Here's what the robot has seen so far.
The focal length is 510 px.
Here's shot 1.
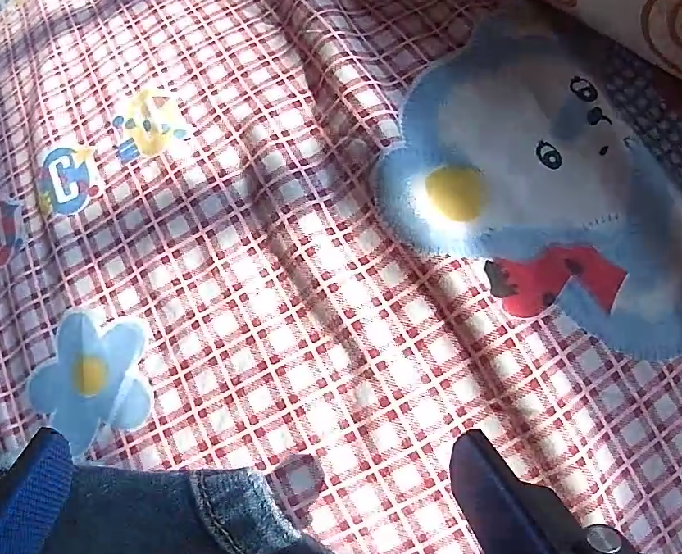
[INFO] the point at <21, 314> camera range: 18.2 centimetres
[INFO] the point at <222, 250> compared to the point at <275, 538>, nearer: the point at <275, 538>
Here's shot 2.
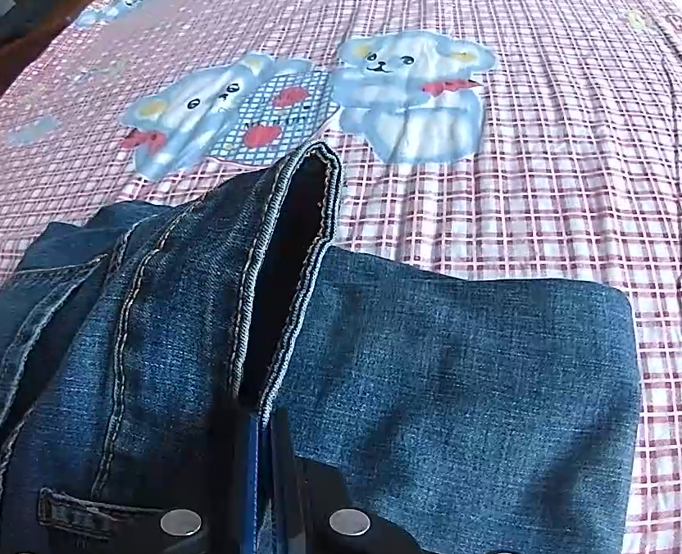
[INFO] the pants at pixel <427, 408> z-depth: 18.0 centimetres
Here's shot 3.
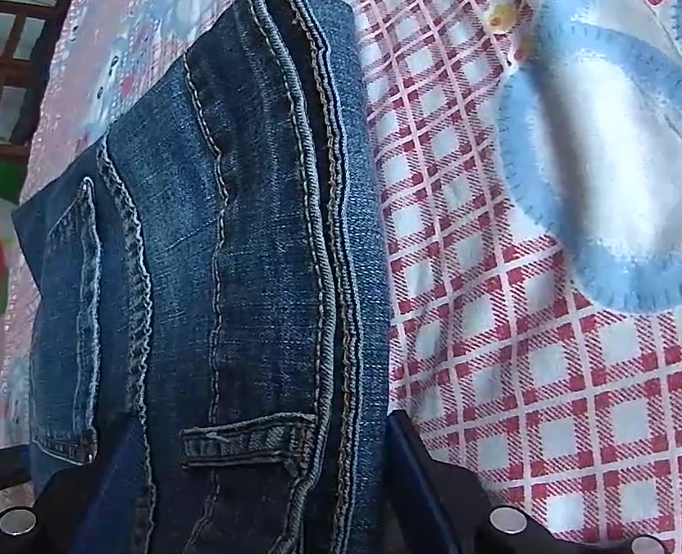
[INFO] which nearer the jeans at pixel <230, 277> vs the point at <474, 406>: the point at <474, 406>
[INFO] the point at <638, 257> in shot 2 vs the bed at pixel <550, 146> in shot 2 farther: the bed at pixel <550, 146> in shot 2
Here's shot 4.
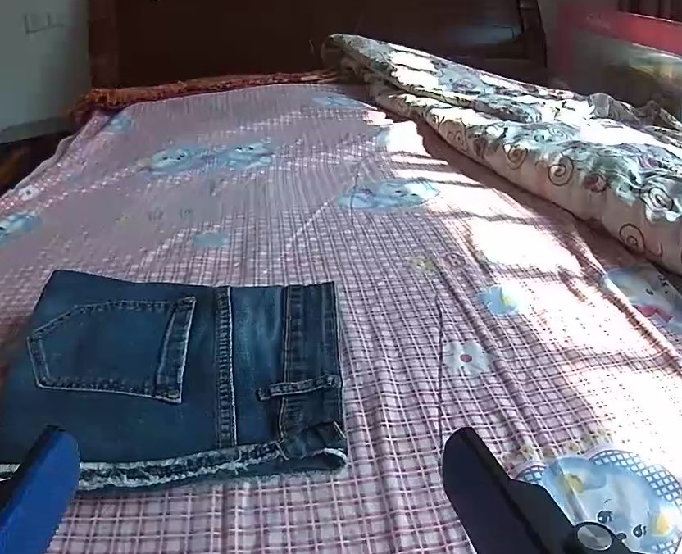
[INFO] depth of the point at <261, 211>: 69.4 centimetres
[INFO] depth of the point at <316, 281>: 52.9 centimetres
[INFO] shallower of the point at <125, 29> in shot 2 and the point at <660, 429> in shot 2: the point at <660, 429> in shot 2
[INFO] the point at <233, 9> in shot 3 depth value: 12.0 centimetres
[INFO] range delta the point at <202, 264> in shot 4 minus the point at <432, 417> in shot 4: 20.4 centimetres
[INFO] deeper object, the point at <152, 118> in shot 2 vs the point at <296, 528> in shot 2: the point at <152, 118> in shot 2
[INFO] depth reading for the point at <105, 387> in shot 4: 31.5 centimetres
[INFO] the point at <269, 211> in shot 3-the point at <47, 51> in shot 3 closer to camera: the point at <269, 211> in shot 3
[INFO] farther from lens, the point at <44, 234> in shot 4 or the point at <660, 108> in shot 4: the point at <660, 108> in shot 4
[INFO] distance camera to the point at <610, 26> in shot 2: 34.2 centimetres
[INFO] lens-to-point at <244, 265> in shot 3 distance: 12.6 centimetres
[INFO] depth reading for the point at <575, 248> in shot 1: 16.0 centimetres
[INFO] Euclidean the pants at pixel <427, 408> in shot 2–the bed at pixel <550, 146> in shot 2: 17.6 centimetres
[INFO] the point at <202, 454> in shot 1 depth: 15.7 centimetres
